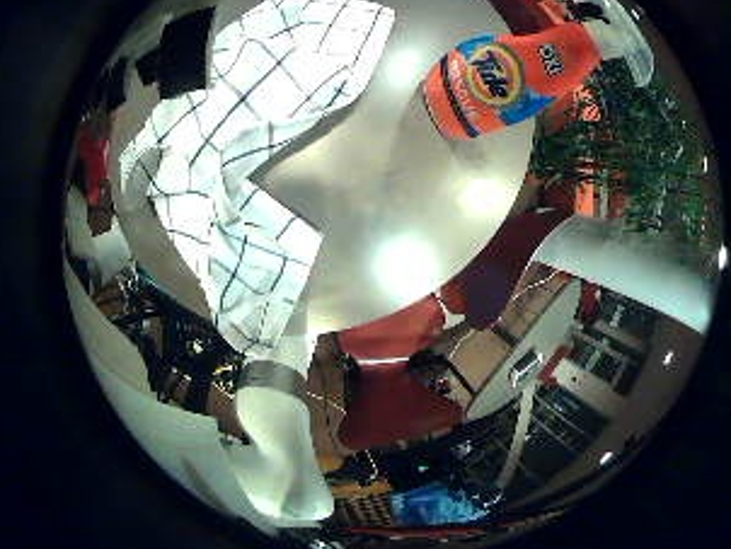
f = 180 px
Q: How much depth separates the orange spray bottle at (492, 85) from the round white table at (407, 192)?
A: 5.7 in
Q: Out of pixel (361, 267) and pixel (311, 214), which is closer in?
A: Pixel (311, 214)
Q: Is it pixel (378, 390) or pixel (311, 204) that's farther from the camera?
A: Pixel (378, 390)
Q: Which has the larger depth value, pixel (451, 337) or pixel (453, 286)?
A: Pixel (451, 337)
